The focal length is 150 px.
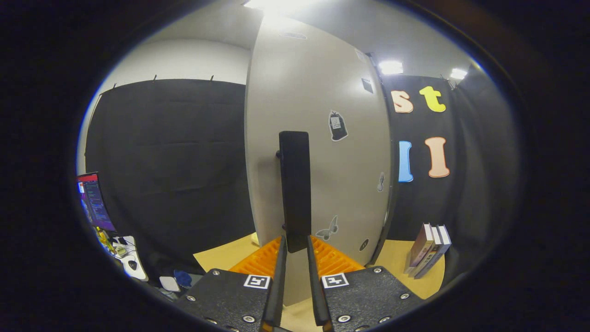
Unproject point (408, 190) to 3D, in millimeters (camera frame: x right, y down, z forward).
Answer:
(732, 144, 822)

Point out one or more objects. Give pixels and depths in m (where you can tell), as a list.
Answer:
- dark handle (295, 189)
- wooden table (396, 265): 0.415 m
- cabinet door (318, 138)
- monitor (94, 203)

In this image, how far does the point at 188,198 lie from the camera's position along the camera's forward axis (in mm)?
861

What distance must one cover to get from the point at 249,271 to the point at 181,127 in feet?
3.862

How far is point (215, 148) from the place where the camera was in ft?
3.330

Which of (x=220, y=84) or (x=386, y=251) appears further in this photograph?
(x=220, y=84)

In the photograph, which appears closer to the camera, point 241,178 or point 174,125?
point 174,125

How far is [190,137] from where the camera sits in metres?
0.861

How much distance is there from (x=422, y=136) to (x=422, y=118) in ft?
0.508

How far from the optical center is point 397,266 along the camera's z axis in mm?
404

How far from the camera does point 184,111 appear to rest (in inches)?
31.28

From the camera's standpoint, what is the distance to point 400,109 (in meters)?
0.823

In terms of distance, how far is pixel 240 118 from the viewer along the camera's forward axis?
1154mm

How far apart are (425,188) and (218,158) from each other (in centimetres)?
150.8

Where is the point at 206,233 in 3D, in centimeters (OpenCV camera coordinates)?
(-73.8, 55.6, 94.2)

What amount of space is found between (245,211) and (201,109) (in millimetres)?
1039

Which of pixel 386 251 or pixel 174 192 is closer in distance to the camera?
pixel 386 251

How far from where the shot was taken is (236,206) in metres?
1.152
